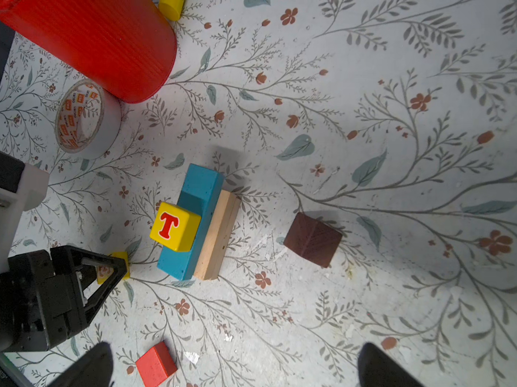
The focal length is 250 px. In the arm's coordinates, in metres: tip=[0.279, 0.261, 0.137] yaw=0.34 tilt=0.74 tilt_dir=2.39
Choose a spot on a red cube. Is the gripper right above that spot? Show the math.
Red cube: pixel (156, 366)
Going straight down, the gripper lands at: (291, 305)
Gap right in the picture ~ -0.127 m
Gap up in the picture ~ -0.057 m
Picture right, in the arm's axes = (cos(yaw), sin(yaw)) = (cos(0.34), sin(0.34)) = (0.943, 0.333)
Picture up, in the arm's axes = (-sin(yaw), cos(yaw)) = (-0.333, 0.943)
Move = gap right * picture right + gap up * picture up = -0.127 * (0.943, 0.333) + (-0.057) * (-0.333, 0.943) = (-0.101, -0.096) m
Target = tip + move = (0.279, 0.261) + (-0.101, -0.096) = (0.178, 0.165) m
Distance to move = sqrt((-0.101)**2 + (-0.096)**2) = 0.139 m
Lined up (within 0.02 m)? 0.139 >= 0.02, so no
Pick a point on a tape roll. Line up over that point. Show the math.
Tape roll: pixel (87, 118)
Going straight down, the gripper lands at: (291, 305)
Gap right in the picture ~ -0.264 m
Gap up in the picture ~ 0.216 m
Picture right, in the arm's axes = (cos(yaw), sin(yaw)) = (cos(0.34), sin(0.34)) = (0.943, 0.333)
Picture up, in the arm's axes = (-sin(yaw), cos(yaw)) = (-0.333, 0.943)
Move = gap right * picture right + gap up * picture up = -0.264 * (0.943, 0.333) + 0.216 * (-0.333, 0.943) = (-0.321, 0.116) m
Target = tip + move = (0.279, 0.261) + (-0.321, 0.116) = (-0.042, 0.377) m
Distance to move = sqrt((-0.321)**2 + 0.116**2) = 0.341 m
Lined up before moving (within 0.02 m)? 0.341 >= 0.02, so no
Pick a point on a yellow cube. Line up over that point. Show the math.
Yellow cube: pixel (173, 232)
Going straight down, the gripper lands at: (291, 305)
Gap right in the picture ~ -0.075 m
Gap up in the picture ~ 0.055 m
Picture right, in the arm's axes = (cos(yaw), sin(yaw)) = (cos(0.34), sin(0.34)) = (0.943, 0.333)
Picture up, in the arm's axes = (-sin(yaw), cos(yaw)) = (-0.333, 0.943)
Move = gap right * picture right + gap up * picture up = -0.075 * (0.943, 0.333) + 0.055 * (-0.333, 0.943) = (-0.089, 0.027) m
Target = tip + move = (0.279, 0.261) + (-0.089, 0.027) = (0.190, 0.288) m
Distance to move = sqrt((-0.089)**2 + 0.027**2) = 0.093 m
Lined up before moving (within 0.02 m)? 0.093 >= 0.02, so no
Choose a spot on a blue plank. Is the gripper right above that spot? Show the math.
Blue plank: pixel (200, 192)
Going straight down, the gripper lands at: (291, 305)
Gap right in the picture ~ -0.062 m
Gap up in the picture ~ 0.088 m
Picture right, in the arm's axes = (cos(yaw), sin(yaw)) = (cos(0.34), sin(0.34)) = (0.943, 0.333)
Picture up, in the arm's axes = (-sin(yaw), cos(yaw)) = (-0.333, 0.943)
Move = gap right * picture right + gap up * picture up = -0.062 * (0.943, 0.333) + 0.088 * (-0.333, 0.943) = (-0.088, 0.062) m
Target = tip + move = (0.279, 0.261) + (-0.088, 0.062) = (0.191, 0.323) m
Distance to move = sqrt((-0.088)**2 + 0.062**2) = 0.108 m
Lined up (within 0.02 m)? 0.108 >= 0.02, so no
